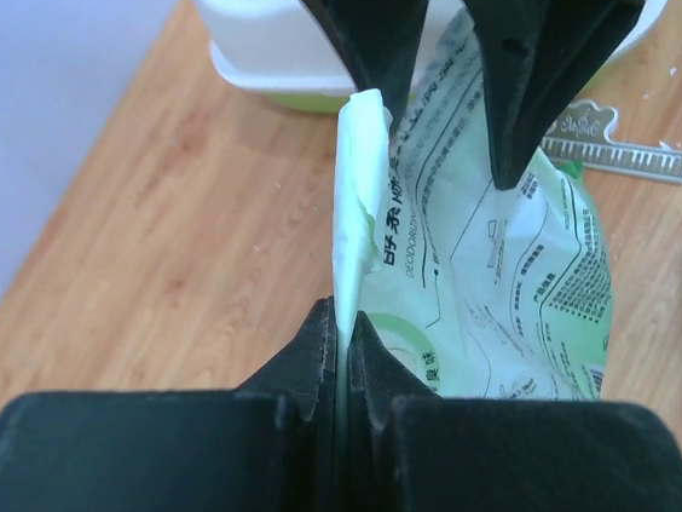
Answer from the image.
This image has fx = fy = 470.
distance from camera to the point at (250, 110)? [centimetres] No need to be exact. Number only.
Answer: 50
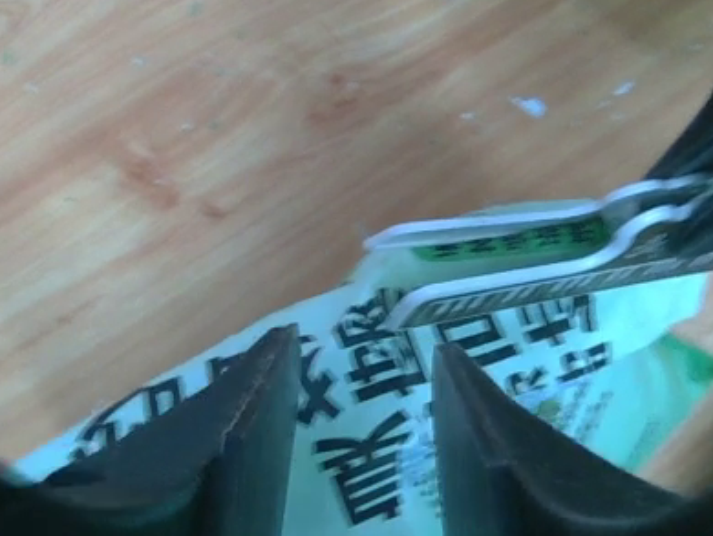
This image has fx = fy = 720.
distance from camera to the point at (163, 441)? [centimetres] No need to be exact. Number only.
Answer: 9
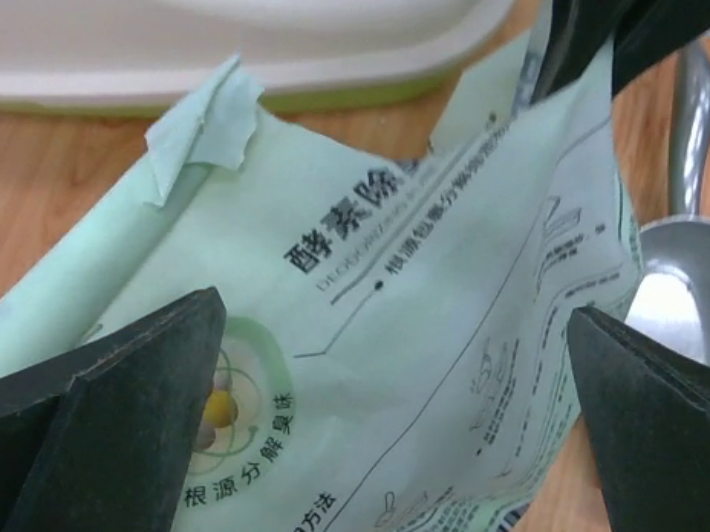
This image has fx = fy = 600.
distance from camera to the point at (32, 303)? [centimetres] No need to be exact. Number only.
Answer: 14
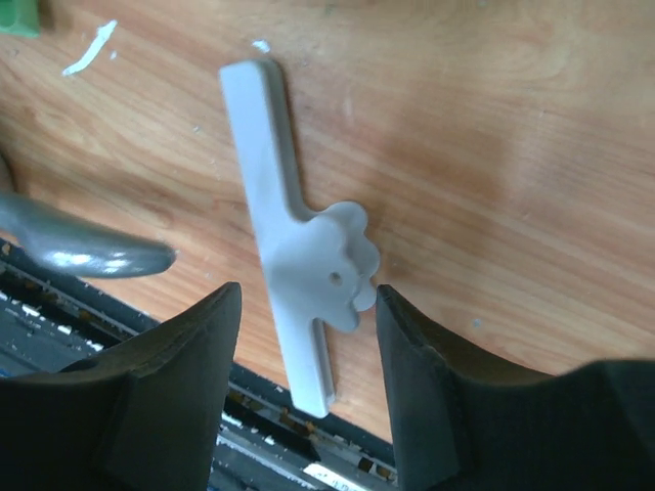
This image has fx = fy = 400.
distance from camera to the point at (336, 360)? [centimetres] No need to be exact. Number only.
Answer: 18
